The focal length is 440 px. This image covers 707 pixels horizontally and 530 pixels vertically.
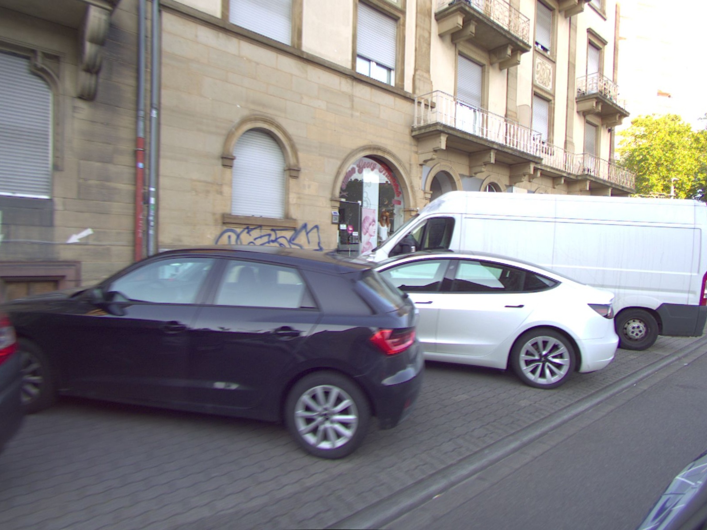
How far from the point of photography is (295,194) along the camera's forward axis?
9.91 m

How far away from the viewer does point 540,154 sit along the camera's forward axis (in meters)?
15.6

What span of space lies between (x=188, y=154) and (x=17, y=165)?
270 cm

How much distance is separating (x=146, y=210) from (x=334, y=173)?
4.50m

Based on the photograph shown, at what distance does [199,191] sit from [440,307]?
18.0 feet

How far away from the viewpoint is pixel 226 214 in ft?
28.7

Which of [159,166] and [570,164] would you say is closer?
[159,166]

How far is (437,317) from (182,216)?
17.8 feet

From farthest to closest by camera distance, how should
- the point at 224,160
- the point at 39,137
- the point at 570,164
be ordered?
the point at 570,164
the point at 224,160
the point at 39,137

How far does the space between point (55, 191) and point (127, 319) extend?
16.2 feet

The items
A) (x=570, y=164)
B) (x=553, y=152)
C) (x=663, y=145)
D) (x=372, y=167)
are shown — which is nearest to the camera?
(x=372, y=167)

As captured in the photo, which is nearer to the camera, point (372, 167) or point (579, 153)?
point (372, 167)

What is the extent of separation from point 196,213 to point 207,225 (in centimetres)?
31

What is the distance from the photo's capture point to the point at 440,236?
7.43m

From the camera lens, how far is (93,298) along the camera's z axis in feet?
10.6

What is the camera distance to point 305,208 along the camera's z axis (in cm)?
1012

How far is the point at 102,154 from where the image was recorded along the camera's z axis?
728cm

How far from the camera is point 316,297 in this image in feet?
10.6

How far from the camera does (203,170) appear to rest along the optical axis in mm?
8447

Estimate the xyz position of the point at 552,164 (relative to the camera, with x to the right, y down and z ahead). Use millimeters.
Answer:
(7623, -3717, 17099)

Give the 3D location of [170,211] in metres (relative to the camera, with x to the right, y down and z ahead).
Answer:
(-3.42, -0.97, 8.08)

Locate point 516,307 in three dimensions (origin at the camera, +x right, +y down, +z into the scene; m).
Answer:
(1.84, 0.46, 5.03)

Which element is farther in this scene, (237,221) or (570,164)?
(570,164)
